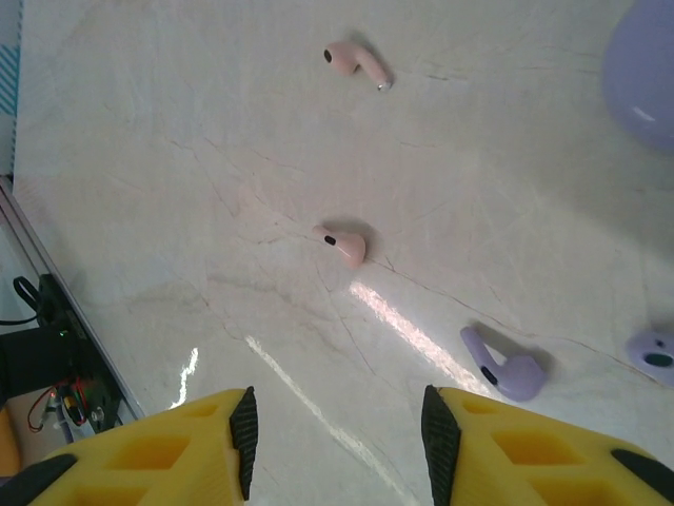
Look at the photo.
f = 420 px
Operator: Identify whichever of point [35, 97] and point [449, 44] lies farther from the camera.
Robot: point [35, 97]
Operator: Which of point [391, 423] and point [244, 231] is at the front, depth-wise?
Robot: point [391, 423]
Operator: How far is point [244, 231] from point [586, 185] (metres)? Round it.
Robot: approx. 0.17 m
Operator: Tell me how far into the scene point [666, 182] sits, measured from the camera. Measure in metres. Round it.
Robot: approx. 0.12 m
